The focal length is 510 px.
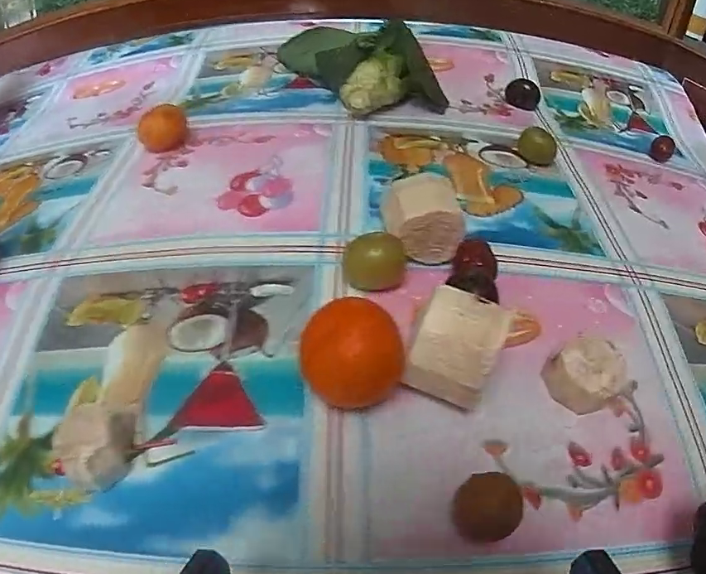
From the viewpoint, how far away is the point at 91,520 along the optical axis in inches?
5.36

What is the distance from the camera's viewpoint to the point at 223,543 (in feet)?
0.436

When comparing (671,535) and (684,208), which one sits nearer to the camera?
(671,535)

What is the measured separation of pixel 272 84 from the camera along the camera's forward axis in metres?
0.385

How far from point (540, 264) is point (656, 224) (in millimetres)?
107

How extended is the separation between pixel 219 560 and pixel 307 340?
0.254ft

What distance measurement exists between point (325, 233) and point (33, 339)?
14.1 centimetres

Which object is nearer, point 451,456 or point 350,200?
point 451,456

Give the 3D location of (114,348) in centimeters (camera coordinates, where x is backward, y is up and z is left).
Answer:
(-18.8, -2.0, 9.6)

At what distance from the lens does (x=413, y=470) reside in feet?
0.500

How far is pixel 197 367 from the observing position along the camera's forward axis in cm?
18.1

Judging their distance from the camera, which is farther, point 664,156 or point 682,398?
point 664,156

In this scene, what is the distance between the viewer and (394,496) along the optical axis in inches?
5.74

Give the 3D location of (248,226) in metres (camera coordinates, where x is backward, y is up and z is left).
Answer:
(-0.241, 0.030, 0.050)

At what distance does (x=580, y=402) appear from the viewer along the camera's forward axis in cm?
16.6

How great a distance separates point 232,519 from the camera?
0.456ft

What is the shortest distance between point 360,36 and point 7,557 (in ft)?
1.261

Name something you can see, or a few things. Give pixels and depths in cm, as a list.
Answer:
- green fruit [375, 261]: 19.8 cm
- brown round fruit [487, 505]: 12.6 cm
